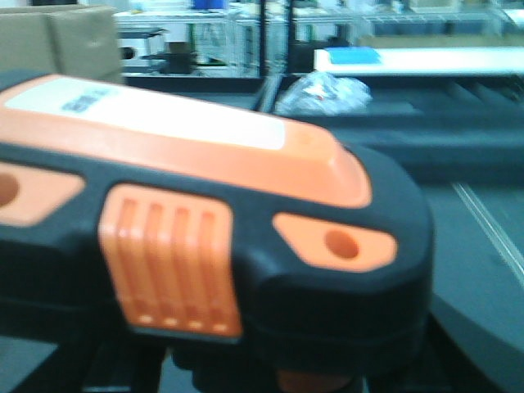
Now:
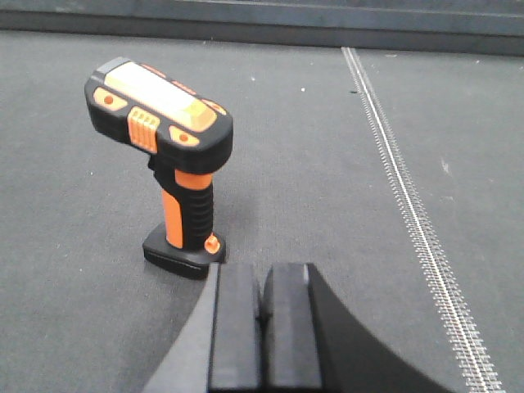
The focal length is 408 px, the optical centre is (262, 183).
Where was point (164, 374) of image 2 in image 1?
out of view
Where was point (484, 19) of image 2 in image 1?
out of view
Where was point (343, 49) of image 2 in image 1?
[455, 188]
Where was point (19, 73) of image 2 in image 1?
hidden
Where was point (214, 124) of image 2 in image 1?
moved
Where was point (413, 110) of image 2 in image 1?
out of view
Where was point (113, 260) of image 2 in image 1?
out of view
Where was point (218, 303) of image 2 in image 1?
out of view
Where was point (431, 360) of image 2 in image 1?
out of view
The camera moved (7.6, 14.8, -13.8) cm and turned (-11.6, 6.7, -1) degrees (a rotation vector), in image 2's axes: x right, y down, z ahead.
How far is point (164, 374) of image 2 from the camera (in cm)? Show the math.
Same point in image 1: out of view, so can't triangulate
Depth ~ 7.5 cm
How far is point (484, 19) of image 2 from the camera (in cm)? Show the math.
Same point in image 1: out of view, so can't triangulate
Depth ~ 82.3 cm
